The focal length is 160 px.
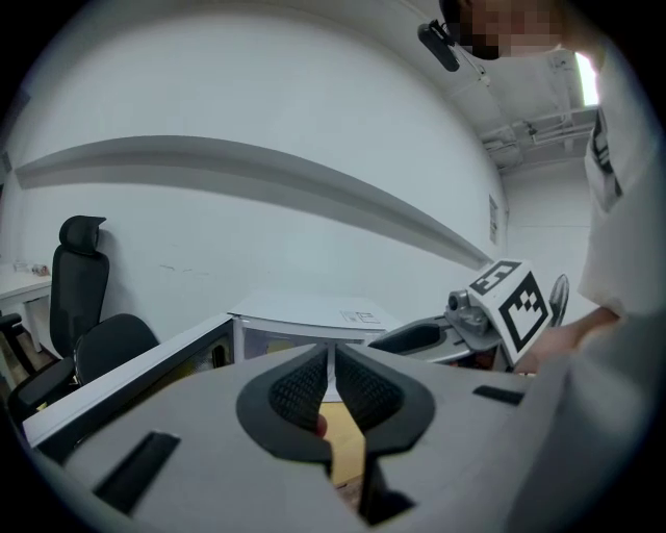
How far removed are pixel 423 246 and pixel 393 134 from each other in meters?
0.750

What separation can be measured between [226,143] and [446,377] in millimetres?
752

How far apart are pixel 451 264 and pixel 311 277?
127.0cm

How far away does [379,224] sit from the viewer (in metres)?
0.868

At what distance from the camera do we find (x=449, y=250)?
1.199 meters

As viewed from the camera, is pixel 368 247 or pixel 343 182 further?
pixel 368 247

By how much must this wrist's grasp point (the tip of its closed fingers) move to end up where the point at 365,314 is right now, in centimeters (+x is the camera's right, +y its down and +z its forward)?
(8.5, 8.8, 32.3)

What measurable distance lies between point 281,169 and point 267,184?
0.091 metres

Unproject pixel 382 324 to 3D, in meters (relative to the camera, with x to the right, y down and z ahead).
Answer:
(0.127, 0.152, 0.381)

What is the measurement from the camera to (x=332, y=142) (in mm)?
553

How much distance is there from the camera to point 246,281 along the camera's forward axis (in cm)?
62.6

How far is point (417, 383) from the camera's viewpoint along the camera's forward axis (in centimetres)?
5.0

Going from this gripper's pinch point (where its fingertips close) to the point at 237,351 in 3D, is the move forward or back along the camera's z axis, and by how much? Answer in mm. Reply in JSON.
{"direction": "forward", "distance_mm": 188}

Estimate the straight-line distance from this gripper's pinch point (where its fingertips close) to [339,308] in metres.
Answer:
0.345

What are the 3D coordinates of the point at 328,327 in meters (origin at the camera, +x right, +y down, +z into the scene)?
(-0.011, 0.135, 0.329)

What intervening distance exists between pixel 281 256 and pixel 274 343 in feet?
1.187

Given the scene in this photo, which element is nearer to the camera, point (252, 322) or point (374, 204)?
point (252, 322)

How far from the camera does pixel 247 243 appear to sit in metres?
0.615

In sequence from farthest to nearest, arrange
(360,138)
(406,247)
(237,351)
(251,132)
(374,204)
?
(406,247) > (374,204) > (360,138) > (251,132) > (237,351)

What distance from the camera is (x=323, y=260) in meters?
0.754

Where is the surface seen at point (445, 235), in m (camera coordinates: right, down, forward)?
(0.896, -0.238, 1.083)

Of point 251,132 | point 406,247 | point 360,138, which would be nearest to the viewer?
point 251,132

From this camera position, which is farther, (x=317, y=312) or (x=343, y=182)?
(x=343, y=182)

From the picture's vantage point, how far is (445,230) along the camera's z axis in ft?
3.207

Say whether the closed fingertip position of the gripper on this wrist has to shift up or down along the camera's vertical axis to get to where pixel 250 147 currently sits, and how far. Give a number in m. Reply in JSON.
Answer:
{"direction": "up", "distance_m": 0.484}

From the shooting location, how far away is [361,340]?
1.179 ft

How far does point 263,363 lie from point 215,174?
0.787 m
